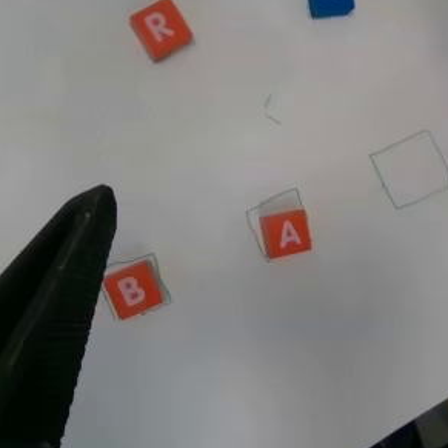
**Question:** 69 millimeters wide hole, the block @ (157, 22) pass or not
True or false?
**Answer:** True.

**Question:** How far away from the viewer does the block @ (157, 22) sit?
**Answer:** Around 321 millimeters.

